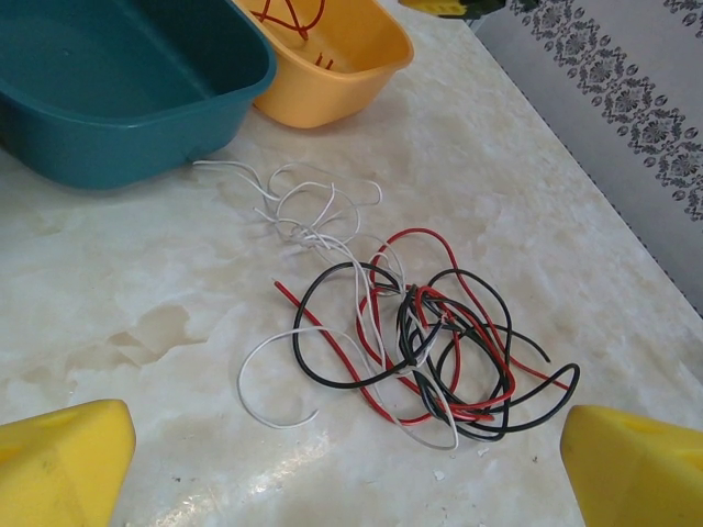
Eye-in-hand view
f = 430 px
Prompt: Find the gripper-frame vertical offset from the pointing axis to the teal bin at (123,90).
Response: up by 2.1 inches

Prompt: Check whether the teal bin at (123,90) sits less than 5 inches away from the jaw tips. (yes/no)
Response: no

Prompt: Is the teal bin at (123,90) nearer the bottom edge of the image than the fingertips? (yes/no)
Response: no

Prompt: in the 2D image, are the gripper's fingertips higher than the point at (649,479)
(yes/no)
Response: yes

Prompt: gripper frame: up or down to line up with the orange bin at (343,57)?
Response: up

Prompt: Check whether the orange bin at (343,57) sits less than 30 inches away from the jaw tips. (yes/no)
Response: yes

